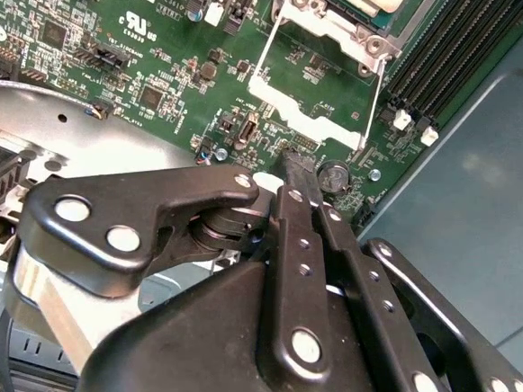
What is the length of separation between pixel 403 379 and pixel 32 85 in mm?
231

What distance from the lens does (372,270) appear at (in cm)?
9.8

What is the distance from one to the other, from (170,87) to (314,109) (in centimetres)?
8.5

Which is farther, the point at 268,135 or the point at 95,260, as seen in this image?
the point at 268,135

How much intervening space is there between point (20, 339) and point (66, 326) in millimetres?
174

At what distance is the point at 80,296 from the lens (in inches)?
2.66

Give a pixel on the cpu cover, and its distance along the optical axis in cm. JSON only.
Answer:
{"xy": [309, 124], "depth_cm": 15.8}

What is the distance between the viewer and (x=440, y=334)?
0.098 metres

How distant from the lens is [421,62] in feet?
0.637

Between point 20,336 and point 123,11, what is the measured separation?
185mm

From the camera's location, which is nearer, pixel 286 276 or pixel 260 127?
pixel 286 276

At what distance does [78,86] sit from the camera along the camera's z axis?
0.205 meters

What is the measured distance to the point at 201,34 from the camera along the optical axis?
0.624 ft

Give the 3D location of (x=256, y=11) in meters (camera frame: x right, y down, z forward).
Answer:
(-0.003, -0.096, 0.184)

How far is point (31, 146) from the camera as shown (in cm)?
24.0

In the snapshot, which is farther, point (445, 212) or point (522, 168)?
point (445, 212)

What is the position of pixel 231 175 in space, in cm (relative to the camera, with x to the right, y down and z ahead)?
(-1.0, -0.6, 11.4)

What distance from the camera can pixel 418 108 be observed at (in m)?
0.205
